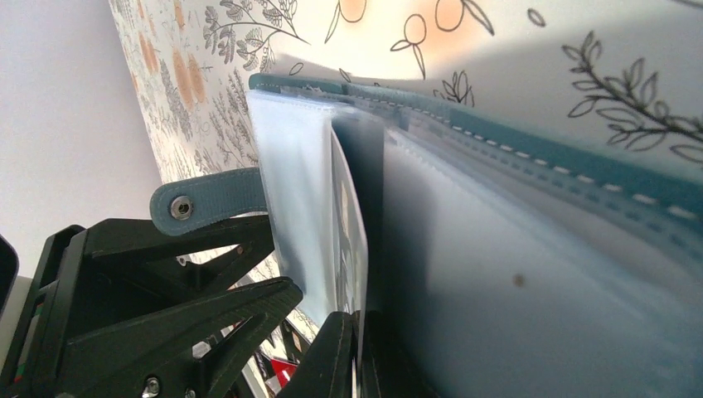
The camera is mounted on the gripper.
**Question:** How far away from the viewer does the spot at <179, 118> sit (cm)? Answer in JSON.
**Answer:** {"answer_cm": 31.1}

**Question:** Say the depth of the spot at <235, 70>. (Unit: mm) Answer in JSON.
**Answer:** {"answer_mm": 163}

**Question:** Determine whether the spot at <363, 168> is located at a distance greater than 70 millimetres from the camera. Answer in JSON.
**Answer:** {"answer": true}

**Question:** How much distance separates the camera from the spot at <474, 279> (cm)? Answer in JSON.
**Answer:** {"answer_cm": 6.7}

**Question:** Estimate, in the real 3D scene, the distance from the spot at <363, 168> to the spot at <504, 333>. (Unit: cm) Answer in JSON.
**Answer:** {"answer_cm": 4.8}

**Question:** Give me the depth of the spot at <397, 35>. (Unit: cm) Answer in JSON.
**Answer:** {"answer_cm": 7.6}

